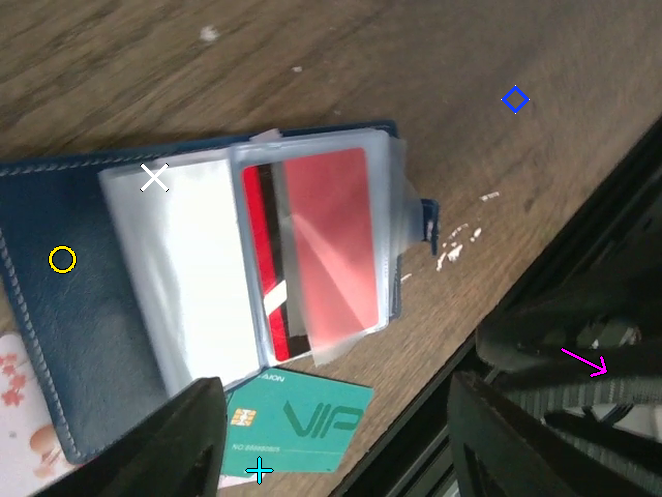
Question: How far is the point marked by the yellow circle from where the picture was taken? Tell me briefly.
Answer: Approximately 13.0 cm.

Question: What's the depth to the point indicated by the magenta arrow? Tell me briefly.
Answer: 10.4 cm from the camera.

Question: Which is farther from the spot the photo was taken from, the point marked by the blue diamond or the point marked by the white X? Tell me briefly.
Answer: Probably the point marked by the blue diamond.

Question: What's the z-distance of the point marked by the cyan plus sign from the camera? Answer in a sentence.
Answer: The depth is 20.3 cm.

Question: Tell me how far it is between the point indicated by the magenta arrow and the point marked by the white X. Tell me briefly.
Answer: Estimated: 14.2 cm.

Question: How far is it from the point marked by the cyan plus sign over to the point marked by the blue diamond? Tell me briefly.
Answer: Roughly 24.6 cm in a straight line.

